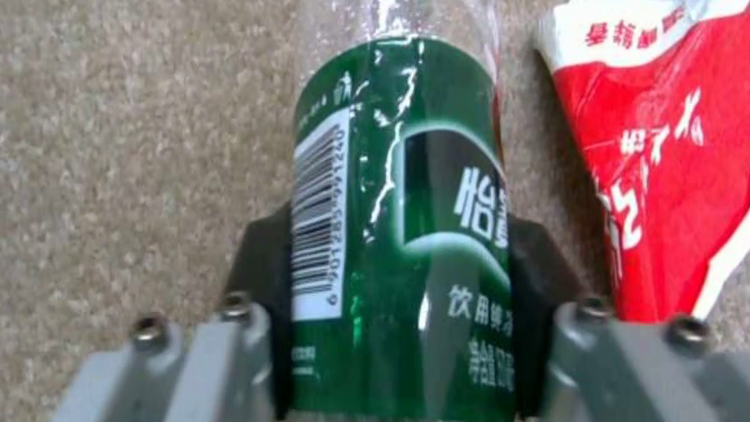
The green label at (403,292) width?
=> 49 mm
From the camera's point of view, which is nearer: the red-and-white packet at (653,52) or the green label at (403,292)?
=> The green label
